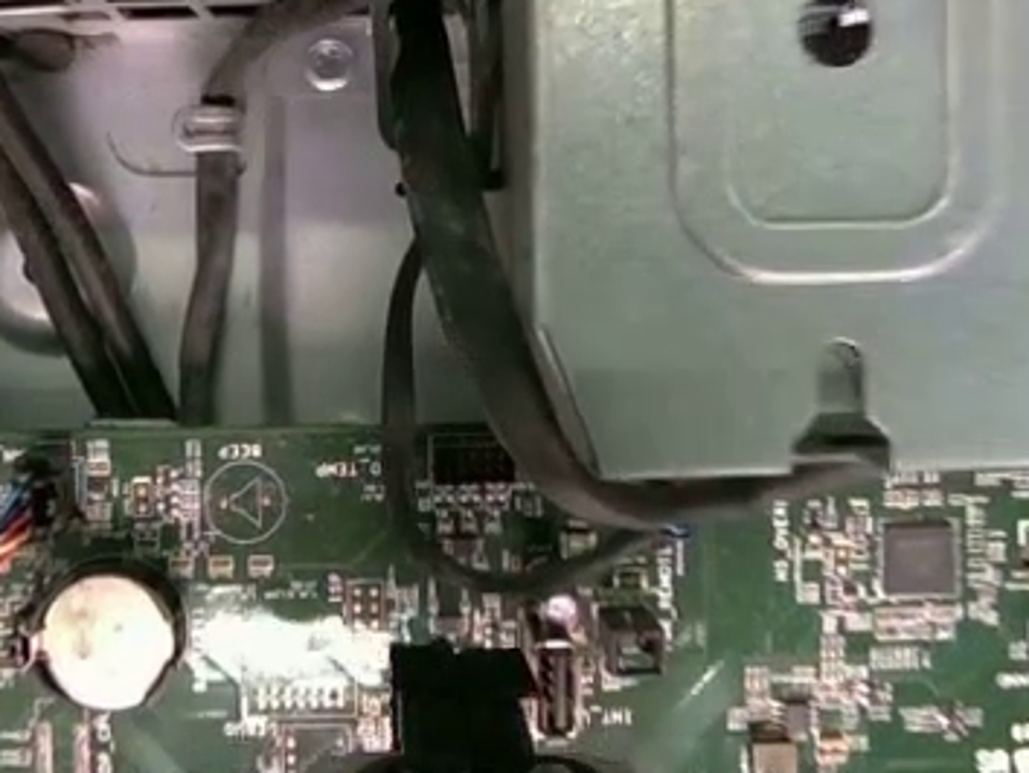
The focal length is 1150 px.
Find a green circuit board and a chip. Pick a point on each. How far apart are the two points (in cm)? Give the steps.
Green circuit board: at (850, 652), depth ≈ 17.5 cm
Chip: at (917, 547), depth ≈ 17.4 cm
Gap in the image plane ≈ 1.9 cm
Depth gap = 17.5 − 17.4 = 0.1 cm
Total distance = √(gap in the image plane² + depth gap²) = √(1.9² + 0.1²) = 1.9 cm
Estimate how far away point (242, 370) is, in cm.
18.8
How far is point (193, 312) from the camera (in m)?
0.19
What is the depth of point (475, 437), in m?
0.17
